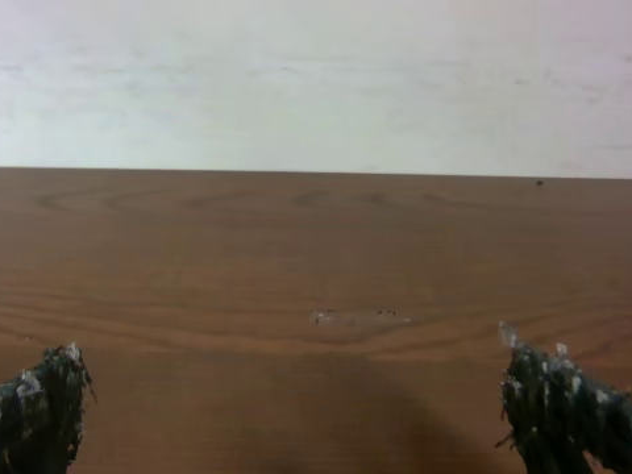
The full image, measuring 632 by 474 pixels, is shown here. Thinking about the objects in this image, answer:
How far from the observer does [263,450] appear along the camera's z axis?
0.838 feet

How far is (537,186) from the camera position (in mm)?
606

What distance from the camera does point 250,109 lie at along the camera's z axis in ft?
1.874

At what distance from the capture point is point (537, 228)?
1.665 ft

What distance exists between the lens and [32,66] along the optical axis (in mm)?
530

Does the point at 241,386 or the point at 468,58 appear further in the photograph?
the point at 468,58

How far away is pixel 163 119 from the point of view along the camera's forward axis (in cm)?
57.3

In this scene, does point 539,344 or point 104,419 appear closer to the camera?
point 104,419

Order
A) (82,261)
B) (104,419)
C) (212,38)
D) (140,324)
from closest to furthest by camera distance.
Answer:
1. (104,419)
2. (140,324)
3. (82,261)
4. (212,38)

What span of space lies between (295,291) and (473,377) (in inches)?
6.21

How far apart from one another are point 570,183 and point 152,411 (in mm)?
607

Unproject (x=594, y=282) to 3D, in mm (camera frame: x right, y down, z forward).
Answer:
(262, 43, 422)

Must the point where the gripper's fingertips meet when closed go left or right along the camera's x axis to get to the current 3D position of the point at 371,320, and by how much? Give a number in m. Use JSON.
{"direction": "right", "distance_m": 0.053}

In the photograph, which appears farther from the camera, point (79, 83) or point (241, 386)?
point (79, 83)

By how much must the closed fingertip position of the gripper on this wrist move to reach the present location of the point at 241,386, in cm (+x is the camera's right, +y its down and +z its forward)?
(-4.4, 7.0, 20.0)

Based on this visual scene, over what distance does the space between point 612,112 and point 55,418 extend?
70.4 cm

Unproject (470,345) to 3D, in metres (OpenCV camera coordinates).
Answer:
(0.120, 0.085, 0.342)

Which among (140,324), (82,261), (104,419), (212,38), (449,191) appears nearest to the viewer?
(104,419)

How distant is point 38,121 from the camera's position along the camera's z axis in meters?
0.567

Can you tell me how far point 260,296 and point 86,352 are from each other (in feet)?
0.476

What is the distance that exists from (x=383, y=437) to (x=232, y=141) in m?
0.443

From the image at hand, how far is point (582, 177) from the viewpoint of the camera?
636 millimetres

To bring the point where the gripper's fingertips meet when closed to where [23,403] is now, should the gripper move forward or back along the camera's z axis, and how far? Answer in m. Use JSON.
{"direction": "back", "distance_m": 0.023}

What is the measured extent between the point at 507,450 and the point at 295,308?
0.591ft

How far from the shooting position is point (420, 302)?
383 millimetres

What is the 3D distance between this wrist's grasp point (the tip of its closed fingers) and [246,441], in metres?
0.193

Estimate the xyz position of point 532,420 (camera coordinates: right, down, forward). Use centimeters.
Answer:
(4.3, 3.7, 8.9)
